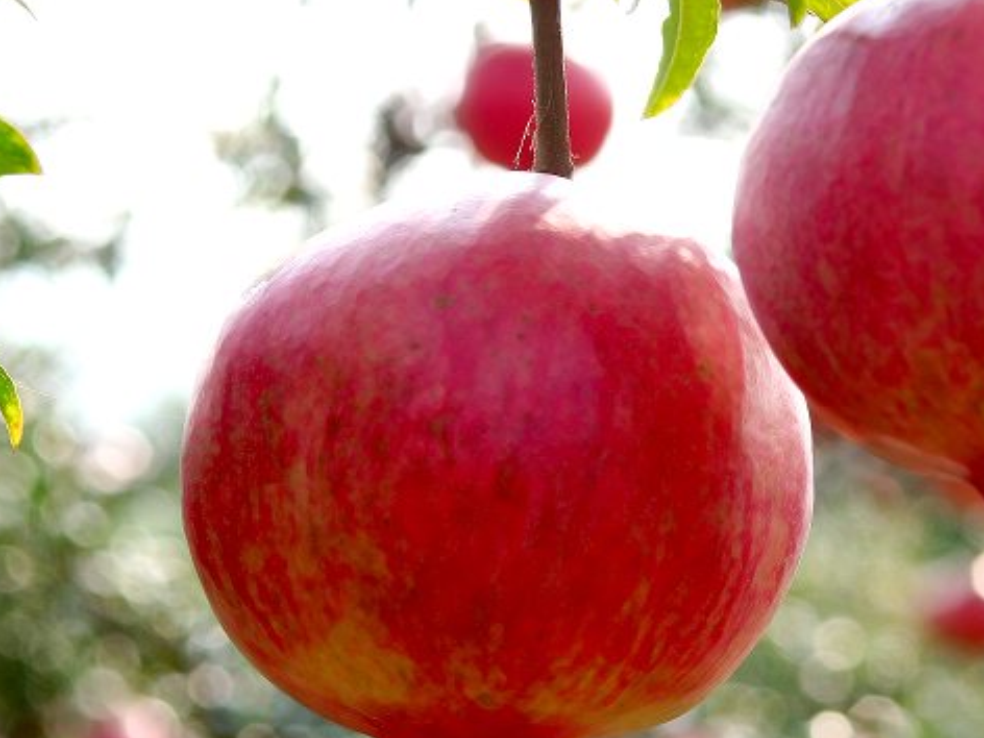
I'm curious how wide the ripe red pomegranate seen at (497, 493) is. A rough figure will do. 9 centimetres.
